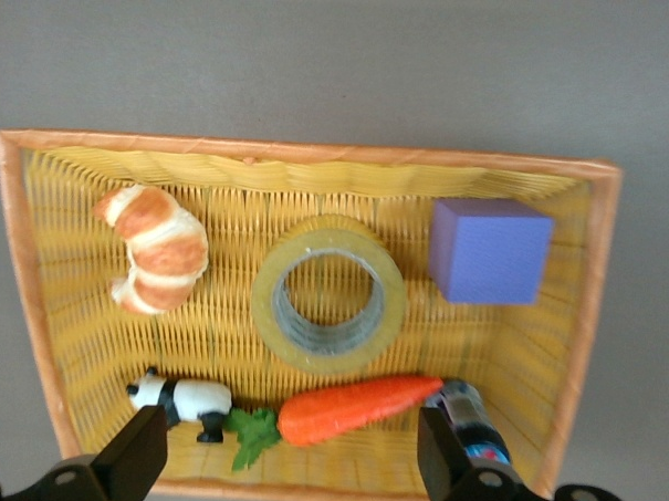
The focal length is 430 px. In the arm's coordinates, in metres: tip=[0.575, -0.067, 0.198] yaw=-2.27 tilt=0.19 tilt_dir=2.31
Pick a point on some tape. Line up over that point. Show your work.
Tape: pixel (330, 293)
Where the gripper would land: (312, 278)
Error right in the image: about 0.014 m
Error up in the image: about -0.014 m
Image right, in the arm's axes = (cos(yaw), sin(yaw)) = (cos(-2.27), sin(-2.27)) = (-0.644, -0.765)
Image up, in the arm's axes = (-sin(yaw), cos(yaw)) = (0.765, -0.644)
Move = error right * image right + error up * image up = 0.014 * (-0.644, -0.765) + (-0.014) * (0.765, -0.644) = (-0.020, -0.002) m
New position = tip + move = (0.575, -0.067) + (-0.020, -0.002) = (0.555, -0.069) m
Distance to move = sqrt((-0.020)^2 + (-0.002)^2) = 0.02010 m
Lined up before moving (within 0.02 m)? 0.02010 >= 0.02, so no
